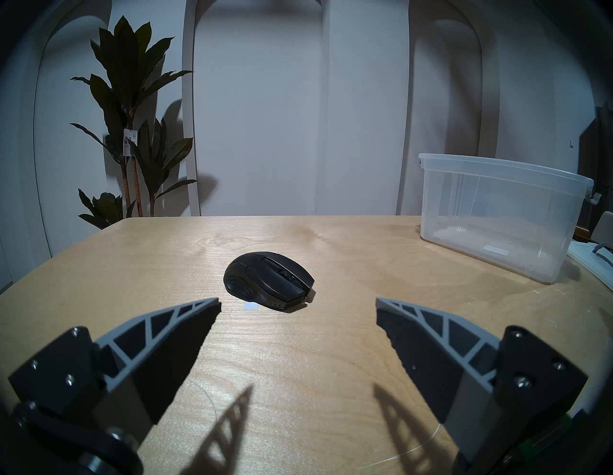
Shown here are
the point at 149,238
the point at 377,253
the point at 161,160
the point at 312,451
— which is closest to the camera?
the point at 312,451

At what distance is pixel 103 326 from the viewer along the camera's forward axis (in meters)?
0.19

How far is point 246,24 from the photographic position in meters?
1.20

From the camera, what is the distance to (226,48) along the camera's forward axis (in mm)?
1239

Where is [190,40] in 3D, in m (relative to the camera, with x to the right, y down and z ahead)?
(-0.648, -1.134, 1.139)

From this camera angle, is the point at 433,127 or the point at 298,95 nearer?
the point at 298,95

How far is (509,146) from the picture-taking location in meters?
1.47

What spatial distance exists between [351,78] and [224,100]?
0.76 m

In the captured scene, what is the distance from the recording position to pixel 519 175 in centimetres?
27.8

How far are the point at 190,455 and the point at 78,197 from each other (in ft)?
6.46

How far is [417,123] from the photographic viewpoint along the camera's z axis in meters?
1.54

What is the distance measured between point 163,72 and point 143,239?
118.2 cm

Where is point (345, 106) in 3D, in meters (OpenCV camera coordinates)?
(0.248, -0.740, 1.279)

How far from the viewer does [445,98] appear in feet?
4.92

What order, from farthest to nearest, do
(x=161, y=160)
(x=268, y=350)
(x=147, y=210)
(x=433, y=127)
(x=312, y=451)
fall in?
(x=433, y=127)
(x=147, y=210)
(x=161, y=160)
(x=268, y=350)
(x=312, y=451)

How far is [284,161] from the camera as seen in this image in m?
1.49

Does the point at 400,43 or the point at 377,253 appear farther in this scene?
the point at 400,43

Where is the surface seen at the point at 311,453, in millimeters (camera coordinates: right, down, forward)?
(5, 120, 110)

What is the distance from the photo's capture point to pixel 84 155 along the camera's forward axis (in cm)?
128.7

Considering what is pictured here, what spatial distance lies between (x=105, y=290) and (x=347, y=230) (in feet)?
1.38

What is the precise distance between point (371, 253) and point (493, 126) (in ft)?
6.13

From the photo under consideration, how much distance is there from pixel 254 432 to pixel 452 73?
2.17m

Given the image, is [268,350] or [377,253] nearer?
[268,350]
